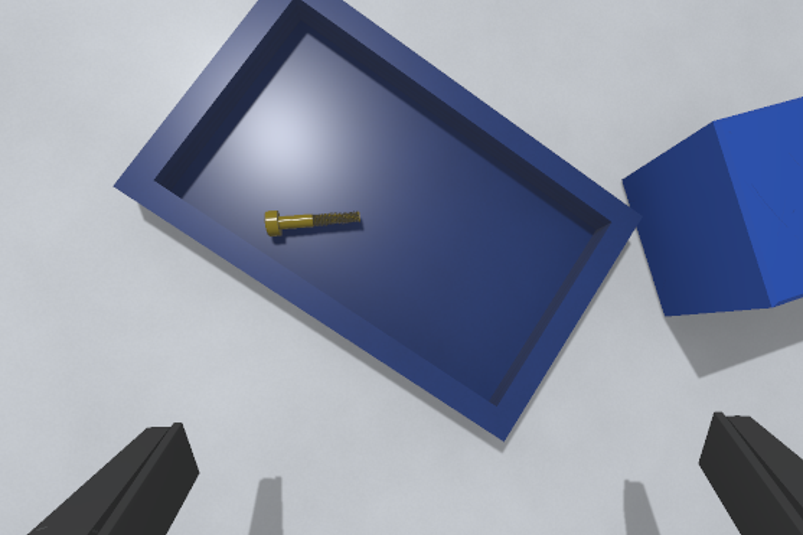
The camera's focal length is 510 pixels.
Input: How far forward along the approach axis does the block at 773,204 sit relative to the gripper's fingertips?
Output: approx. 5 centimeters
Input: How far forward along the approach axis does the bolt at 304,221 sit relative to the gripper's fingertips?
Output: approx. 7 centimeters
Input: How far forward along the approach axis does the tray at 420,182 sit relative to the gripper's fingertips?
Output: approx. 8 centimeters
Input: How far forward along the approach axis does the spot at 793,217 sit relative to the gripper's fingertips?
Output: approx. 5 centimeters
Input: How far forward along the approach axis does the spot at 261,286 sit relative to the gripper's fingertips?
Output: approx. 6 centimeters
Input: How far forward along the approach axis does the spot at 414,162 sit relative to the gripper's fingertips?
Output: approx. 9 centimeters
